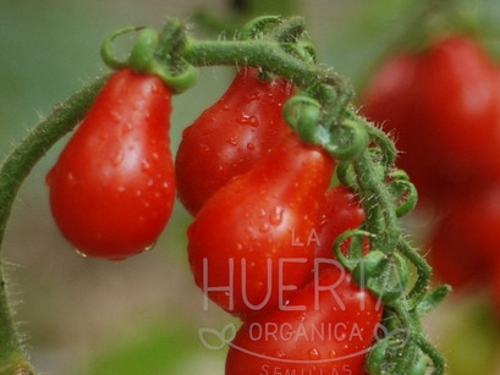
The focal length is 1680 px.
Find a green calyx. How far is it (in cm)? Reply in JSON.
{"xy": [154, 55], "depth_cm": 39.0}
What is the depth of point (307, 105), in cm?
39.2
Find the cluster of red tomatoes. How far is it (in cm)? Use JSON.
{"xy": [286, 329], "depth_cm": 40.7}
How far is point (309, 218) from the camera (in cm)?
40.2
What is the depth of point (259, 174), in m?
0.400
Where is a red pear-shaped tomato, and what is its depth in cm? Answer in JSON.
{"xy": [117, 171], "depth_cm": 38.1}
